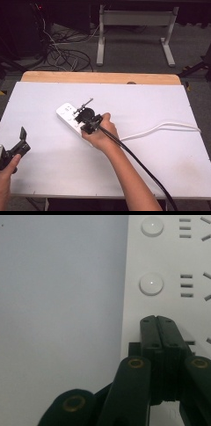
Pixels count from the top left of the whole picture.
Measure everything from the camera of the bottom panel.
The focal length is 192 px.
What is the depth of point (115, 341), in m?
0.147
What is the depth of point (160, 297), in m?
0.124
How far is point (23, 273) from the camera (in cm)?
16.2
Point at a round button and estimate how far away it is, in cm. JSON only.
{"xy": [151, 284], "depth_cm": 12.5}
